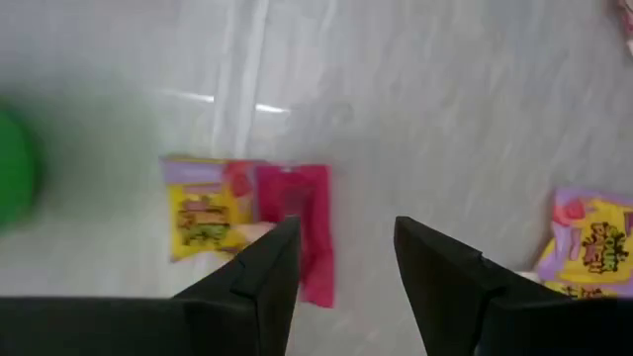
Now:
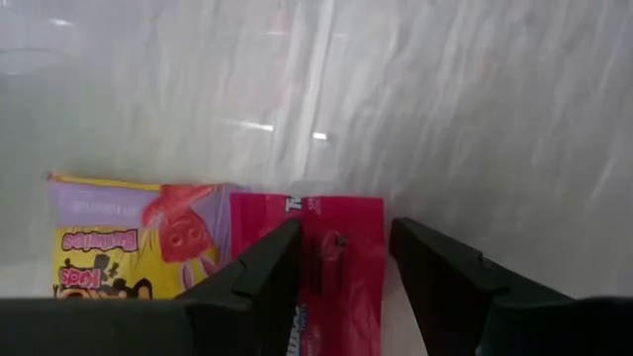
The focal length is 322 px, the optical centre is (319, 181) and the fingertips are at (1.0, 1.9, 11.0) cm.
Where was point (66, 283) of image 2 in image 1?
[187, 208]
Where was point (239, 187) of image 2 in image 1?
[261, 160]
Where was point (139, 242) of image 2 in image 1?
[221, 188]
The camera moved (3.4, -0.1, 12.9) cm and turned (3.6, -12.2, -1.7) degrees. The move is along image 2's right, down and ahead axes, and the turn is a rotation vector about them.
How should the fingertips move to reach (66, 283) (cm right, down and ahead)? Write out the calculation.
Same point in image 1: (187, 208)
Lens distortion: small
With the camera's turn undone = (187, 208) rotated by (-3.6, 12.2, 1.7) degrees = (260, 224)
Shift in x = 260 − 66 = 194 px
Pixels from centre = 260 − 319 = -59 px
Depth = (focal length × move right − pixels from centre × move ahead) / shift = (322 × 3.4 − (-59) × 12.9) / 194 = (1094.8 − (-761.1)) / 194 = 1855.9 / 194 = 9.6 cm
Right of the camera = (x − centre x) × depth / focal length = (66 − 319) × 9.6 / 322 = -7.5 cm
Down from the camera = (y − centre y) × depth / focal length = (283 − 181) × 9.6 / 322 = 3.0 cm
From the fingertips = (right, down, depth) − fingertips = (-7.5, 3.0, 9.6) − (1.0, 1.9, 11.0) = (-8.5, 1.1, -1.4) cm
Between the fingers? no
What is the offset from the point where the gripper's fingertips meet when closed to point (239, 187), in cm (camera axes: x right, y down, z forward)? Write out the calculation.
Same point in image 1: (261, 160)
Lens distortion: small
With the camera's turn undone = (261, 160) rotated by (-3.6, 12.2, 1.7) degrees = (331, 180)
Shift in x = 331 − 239 = 92 px
Pixels from centre = 331 − 319 = 12 px
Depth = (focal length × move right − pixels from centre × move ahead) / shift = (322 × 3.4 − 12 × 12.9) / 92 = (1094.8 − 154.8) / 92 = 940 / 92 = 10.2 cm
Right of the camera = (x − centre x) × depth / focal length = (239 − 319) × 10.2 / 322 = -2.5 cm
Down from the camera = (y − centre y) × depth / focal length = (187 − 181) × 10.2 / 322 = 0.2 cm
From the fingertips = (right, down, depth) − fingertips = (-2.5, 0.2, 10.2) − (1.0, 1.9, 11.0) = (-3.5, -1.7, -0.8) cm
Between the fingers? no
